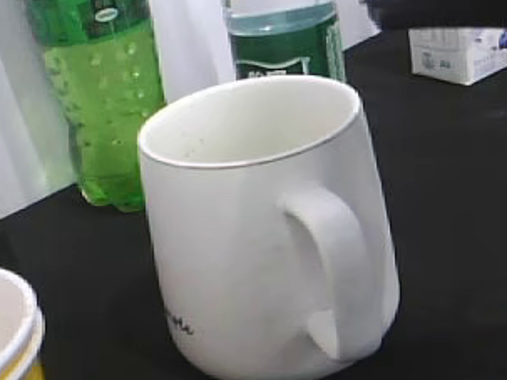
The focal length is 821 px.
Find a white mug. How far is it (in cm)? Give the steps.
Position in the image: (260, 252)
Edges: (154, 252), (385, 211)
Size in the image = √((385 - 154)² + (252 - 211)²) = 235 px
True size ≈ 8.2 cm
Distance = focal length · true size / size in the image = 821 · 8.2 / 235 = 28.6 cm
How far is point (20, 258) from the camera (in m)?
0.411
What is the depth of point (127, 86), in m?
0.414
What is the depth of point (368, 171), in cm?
28.1
